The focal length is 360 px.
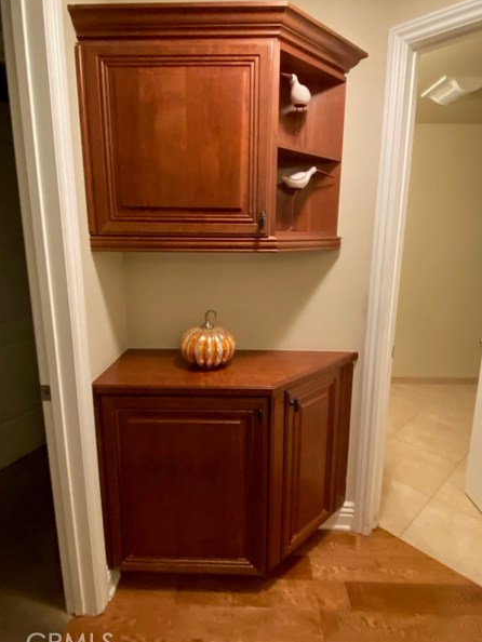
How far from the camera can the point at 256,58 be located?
3.62 feet

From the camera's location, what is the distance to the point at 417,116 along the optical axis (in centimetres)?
278

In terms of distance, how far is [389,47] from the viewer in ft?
4.28

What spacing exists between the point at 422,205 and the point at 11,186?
3.13m

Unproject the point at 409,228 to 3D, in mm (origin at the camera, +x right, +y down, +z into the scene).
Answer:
(1509, -833, 3194)

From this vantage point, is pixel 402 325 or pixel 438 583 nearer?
pixel 438 583

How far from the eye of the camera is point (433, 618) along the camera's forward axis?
4.55 feet

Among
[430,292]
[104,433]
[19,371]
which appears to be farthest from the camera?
[430,292]

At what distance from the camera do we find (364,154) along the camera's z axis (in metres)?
1.42

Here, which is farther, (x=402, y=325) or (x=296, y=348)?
(x=402, y=325)

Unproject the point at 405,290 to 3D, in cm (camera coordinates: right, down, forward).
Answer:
(152, -29, 330)

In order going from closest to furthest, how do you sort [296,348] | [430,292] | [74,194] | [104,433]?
[74,194]
[104,433]
[296,348]
[430,292]

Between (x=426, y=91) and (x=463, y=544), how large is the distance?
2529 millimetres

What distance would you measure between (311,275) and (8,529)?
1.92 m

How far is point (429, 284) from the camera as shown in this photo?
3.27m

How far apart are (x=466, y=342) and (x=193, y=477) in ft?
10.2

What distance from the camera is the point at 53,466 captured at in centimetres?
124

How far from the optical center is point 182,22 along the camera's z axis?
42.7 inches

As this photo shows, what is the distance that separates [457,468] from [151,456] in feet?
6.44

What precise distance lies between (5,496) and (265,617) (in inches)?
60.2

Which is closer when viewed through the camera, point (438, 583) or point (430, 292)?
point (438, 583)

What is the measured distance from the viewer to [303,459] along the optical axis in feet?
4.81

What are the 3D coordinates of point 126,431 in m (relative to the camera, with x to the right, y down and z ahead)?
(-0.42, 0.40, 1.31)
